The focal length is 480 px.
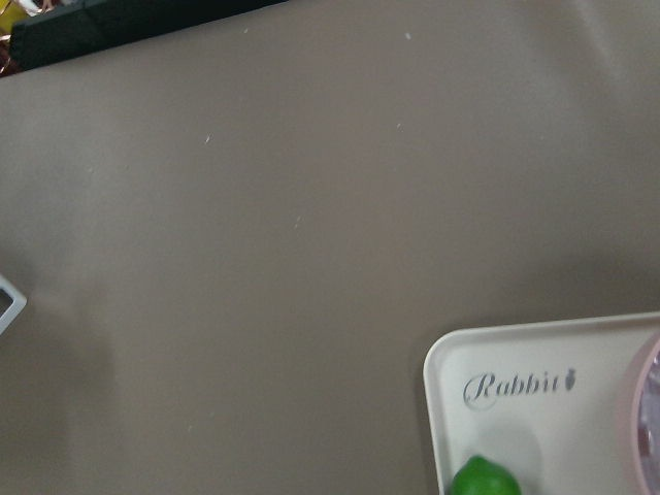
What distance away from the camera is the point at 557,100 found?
42.6 centimetres

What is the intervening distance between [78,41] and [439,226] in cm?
40.9

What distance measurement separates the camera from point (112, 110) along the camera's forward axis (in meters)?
0.477

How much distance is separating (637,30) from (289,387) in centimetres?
44.3

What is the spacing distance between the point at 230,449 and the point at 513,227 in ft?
0.971

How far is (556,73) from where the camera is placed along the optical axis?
0.431 metres

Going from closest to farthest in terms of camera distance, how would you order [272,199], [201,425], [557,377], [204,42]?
1. [557,377]
2. [201,425]
3. [272,199]
4. [204,42]

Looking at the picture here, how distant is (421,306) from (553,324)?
10.3cm

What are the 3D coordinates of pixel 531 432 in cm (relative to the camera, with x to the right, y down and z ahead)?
(15.3, 13.9, 36.5)

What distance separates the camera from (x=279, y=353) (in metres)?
0.401

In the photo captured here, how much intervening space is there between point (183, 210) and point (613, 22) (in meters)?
0.431

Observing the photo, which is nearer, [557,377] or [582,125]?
[557,377]

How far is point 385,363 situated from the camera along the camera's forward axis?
390 mm

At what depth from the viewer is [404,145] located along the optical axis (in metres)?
0.432

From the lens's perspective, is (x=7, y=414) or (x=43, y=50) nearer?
(x=7, y=414)

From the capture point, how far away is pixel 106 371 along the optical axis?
0.415 metres

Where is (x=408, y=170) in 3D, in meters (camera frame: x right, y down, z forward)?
(0.070, -0.071, 0.426)

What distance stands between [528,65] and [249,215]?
11.35 inches

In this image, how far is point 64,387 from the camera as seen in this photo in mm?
416

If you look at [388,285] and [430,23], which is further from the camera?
[430,23]

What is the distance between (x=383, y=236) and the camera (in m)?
0.415

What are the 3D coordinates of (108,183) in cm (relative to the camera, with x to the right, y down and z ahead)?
(-21.2, -6.4, 45.8)

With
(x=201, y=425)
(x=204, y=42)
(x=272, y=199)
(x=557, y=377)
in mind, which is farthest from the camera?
(x=204, y=42)
